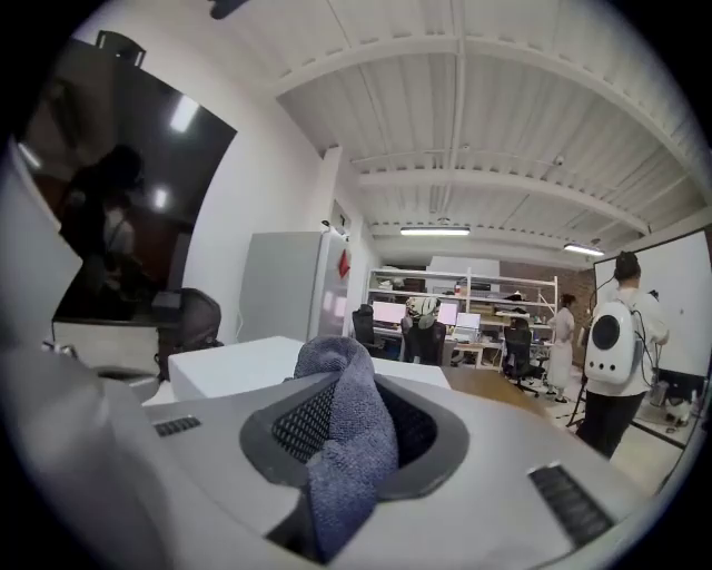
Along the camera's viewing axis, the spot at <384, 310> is 3.02 metres out.
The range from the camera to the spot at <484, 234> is 2.93 metres.
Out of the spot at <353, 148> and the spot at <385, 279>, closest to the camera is the spot at <353, 148>.
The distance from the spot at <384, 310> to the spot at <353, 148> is 2.54 metres.
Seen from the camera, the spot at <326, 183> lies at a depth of 1.59 metres.
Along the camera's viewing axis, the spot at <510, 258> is 2.92 metres out.
